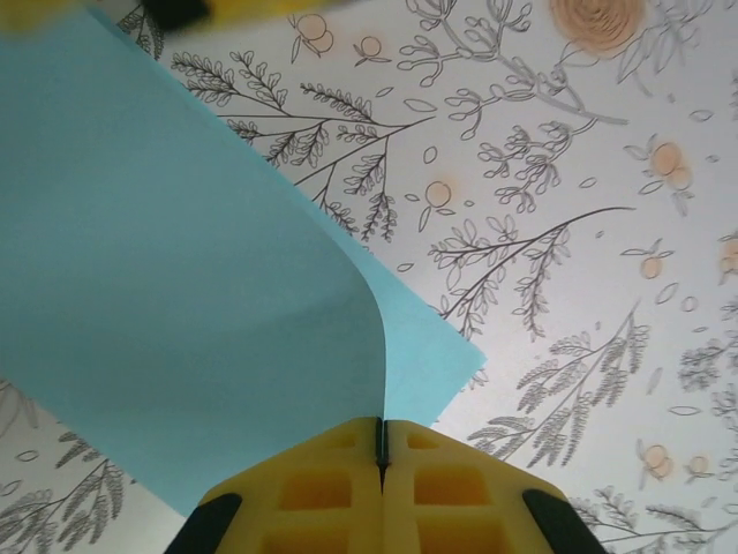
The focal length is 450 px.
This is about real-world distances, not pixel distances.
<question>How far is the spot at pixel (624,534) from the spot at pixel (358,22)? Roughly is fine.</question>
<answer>About 213 mm</answer>
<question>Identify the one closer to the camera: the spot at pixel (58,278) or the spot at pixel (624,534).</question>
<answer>The spot at pixel (58,278)</answer>
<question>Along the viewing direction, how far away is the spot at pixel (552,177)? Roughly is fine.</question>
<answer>About 165 mm</answer>
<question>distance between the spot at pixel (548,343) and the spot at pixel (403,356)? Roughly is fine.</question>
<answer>About 55 mm</answer>
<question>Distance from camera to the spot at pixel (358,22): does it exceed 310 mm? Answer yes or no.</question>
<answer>No</answer>
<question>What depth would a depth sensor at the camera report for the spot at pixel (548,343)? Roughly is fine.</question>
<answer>About 165 mm</answer>
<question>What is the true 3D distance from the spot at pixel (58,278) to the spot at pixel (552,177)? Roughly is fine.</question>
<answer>About 168 mm</answer>
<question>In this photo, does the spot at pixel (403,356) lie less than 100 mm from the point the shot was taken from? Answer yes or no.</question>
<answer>No</answer>
